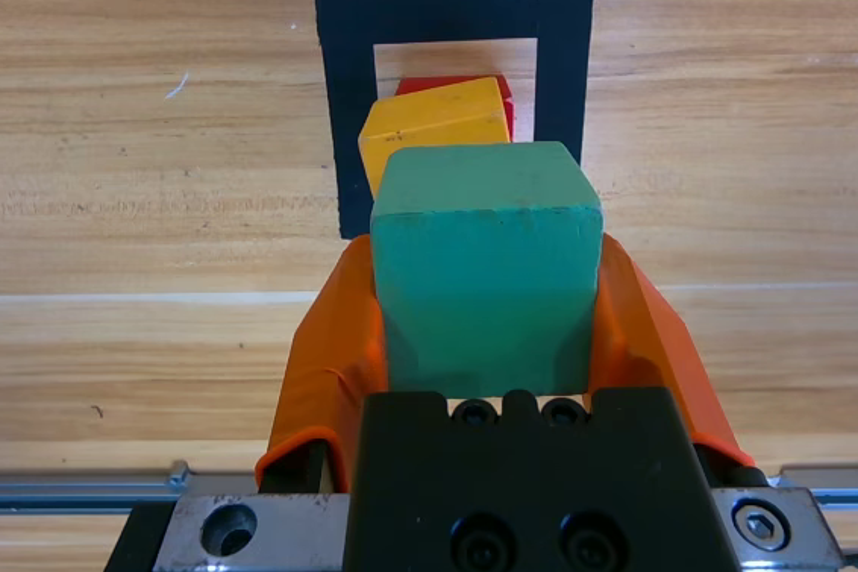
1. Width of the small matte teal-green cube at pixel [488, 232] please. [cm] Number only.
4.1
2. Of the small matte teal-green cube at pixel [488, 232] and the yellow cube at pixel [458, 114], which lies nearer to the camera?
small matte teal-green cube
